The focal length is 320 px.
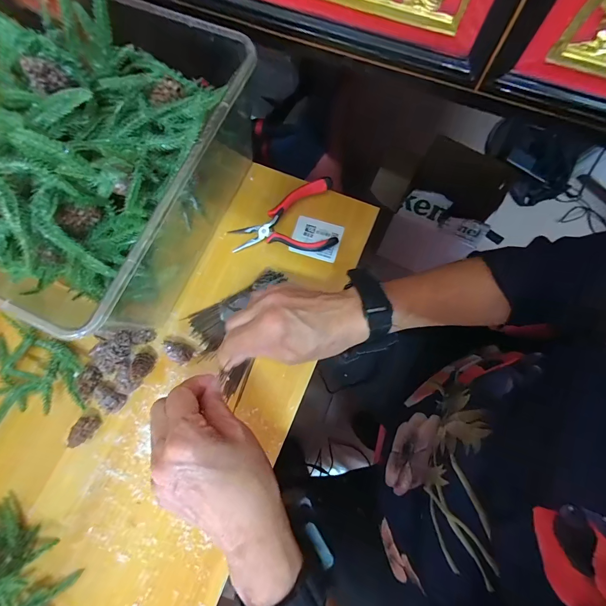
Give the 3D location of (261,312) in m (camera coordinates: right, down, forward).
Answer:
(-0.035, 0.008, 0.267)

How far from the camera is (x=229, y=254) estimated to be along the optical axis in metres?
0.402

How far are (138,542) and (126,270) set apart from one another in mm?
286

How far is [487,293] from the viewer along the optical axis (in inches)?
11.54

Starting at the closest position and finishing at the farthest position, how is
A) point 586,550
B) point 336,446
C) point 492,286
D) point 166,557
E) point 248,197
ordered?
point 586,550, point 492,286, point 166,557, point 248,197, point 336,446

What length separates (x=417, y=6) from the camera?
228 millimetres

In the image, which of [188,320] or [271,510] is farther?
[188,320]

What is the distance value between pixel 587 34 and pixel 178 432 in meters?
0.376

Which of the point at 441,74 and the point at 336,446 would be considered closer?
the point at 441,74

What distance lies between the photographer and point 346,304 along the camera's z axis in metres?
0.285

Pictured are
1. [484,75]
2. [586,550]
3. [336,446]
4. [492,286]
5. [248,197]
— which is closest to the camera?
[586,550]

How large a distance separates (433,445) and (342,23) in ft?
1.266

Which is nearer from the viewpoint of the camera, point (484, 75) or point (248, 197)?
point (484, 75)

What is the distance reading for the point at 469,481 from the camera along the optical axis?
0.268 metres

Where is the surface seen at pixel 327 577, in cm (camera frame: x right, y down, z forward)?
(3.1, 34.0, 39.6)

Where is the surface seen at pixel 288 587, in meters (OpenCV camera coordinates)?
(-0.009, 0.170, 0.192)

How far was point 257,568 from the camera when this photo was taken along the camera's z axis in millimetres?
197

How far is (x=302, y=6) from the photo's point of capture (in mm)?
261

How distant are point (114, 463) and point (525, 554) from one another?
37.8cm

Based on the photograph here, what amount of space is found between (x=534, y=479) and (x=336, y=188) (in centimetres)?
73.5

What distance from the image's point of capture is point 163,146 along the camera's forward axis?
0.878 feet

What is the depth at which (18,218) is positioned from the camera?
0.255 meters

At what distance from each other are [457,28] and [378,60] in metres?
0.064
